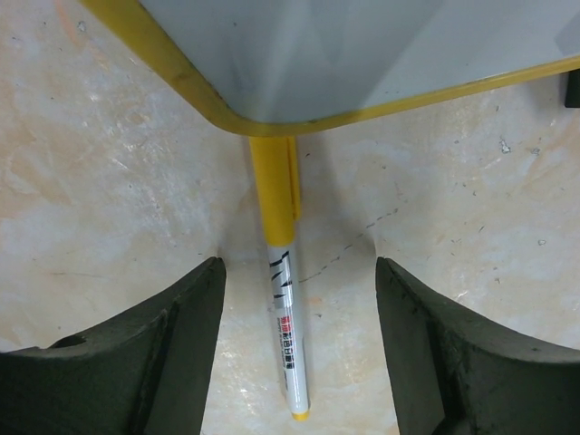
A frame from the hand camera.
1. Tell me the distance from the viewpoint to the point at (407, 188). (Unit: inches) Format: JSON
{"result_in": 5.5}
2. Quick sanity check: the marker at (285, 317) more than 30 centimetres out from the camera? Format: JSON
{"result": false}
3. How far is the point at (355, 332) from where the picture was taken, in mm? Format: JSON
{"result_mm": 172}
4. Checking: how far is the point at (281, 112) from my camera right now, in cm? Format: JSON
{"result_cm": 9.6}
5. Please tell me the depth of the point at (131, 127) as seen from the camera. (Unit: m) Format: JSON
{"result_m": 0.129}
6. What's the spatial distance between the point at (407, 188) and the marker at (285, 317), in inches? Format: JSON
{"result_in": 2.7}
